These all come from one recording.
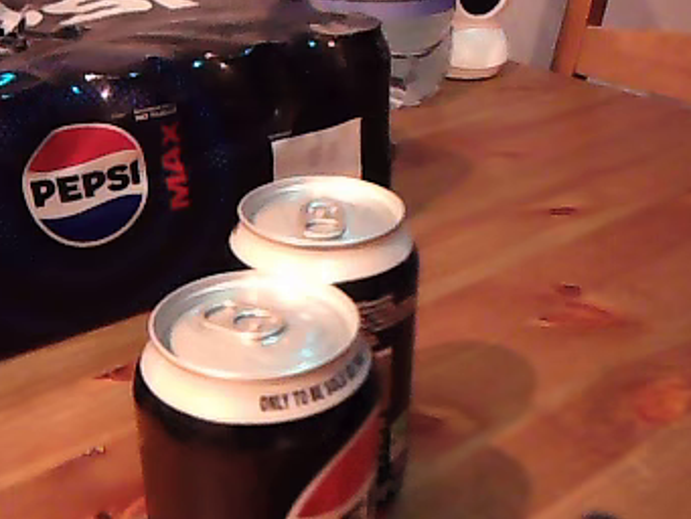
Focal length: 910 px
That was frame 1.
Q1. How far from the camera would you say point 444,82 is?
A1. approx. 83.2 cm

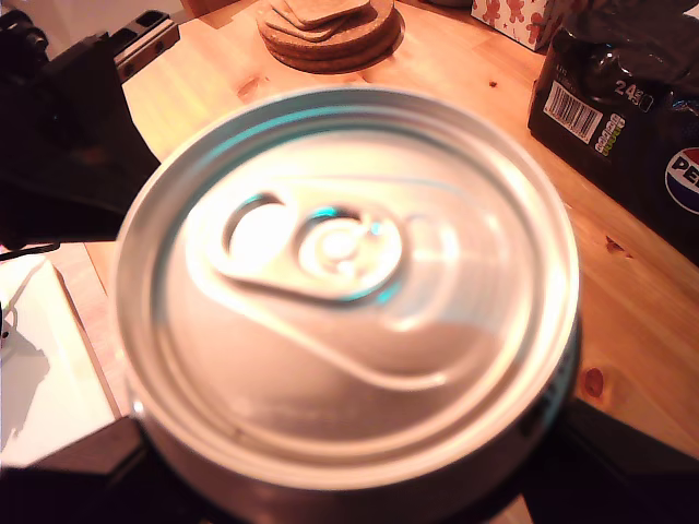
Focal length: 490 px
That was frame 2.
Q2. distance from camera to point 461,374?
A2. approx. 7.1 cm

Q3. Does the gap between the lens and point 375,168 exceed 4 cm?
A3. yes

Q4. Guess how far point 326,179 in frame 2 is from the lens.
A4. approx. 8.6 cm

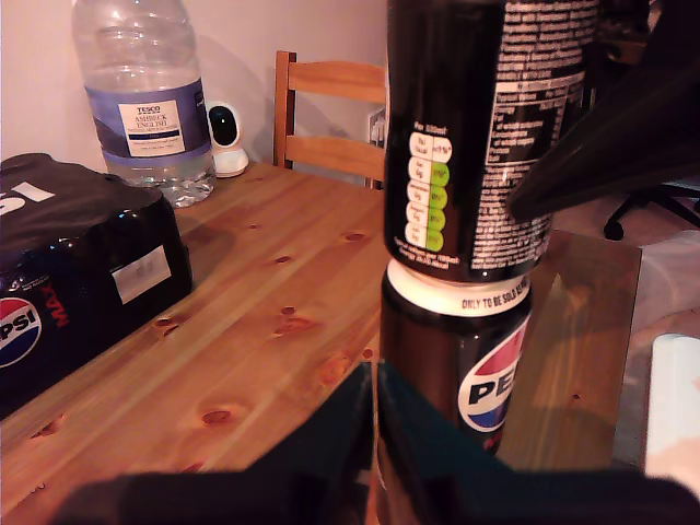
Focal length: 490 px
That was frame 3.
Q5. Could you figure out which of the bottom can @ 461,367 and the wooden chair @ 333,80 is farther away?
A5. the wooden chair

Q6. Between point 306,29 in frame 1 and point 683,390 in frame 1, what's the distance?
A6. approx. 26.3 cm

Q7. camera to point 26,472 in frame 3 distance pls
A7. approx. 37.4 cm

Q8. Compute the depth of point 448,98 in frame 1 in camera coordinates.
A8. approx. 79.5 cm

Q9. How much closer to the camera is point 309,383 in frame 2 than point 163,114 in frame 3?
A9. 58.7 cm

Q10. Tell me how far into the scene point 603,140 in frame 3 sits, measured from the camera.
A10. approx. 14.8 cm

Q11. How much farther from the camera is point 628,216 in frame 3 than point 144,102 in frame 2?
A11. 173.6 cm

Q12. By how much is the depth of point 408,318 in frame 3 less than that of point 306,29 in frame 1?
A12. 30.0 cm

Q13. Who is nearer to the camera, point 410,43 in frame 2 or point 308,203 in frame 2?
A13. point 308,203 in frame 2

